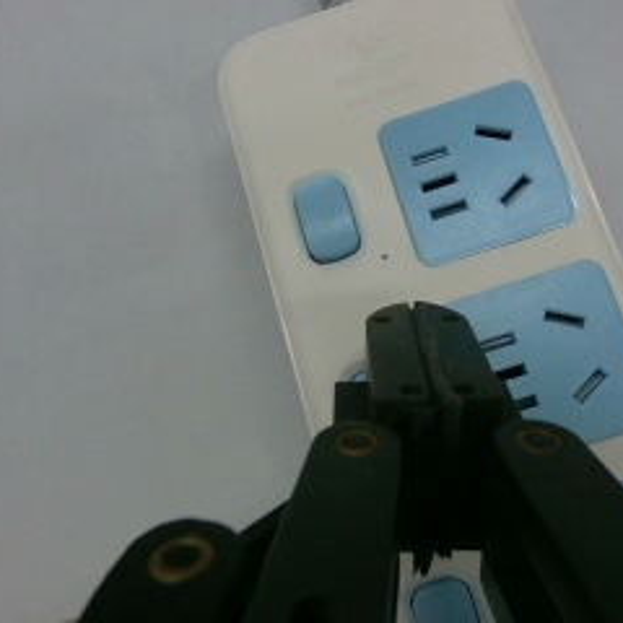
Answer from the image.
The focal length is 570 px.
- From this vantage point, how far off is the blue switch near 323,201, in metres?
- 0.120 metres
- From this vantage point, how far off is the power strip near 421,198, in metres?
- 0.118 metres
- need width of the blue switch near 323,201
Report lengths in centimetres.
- 1.2 centimetres
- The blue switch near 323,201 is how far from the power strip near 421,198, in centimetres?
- 2.1 centimetres
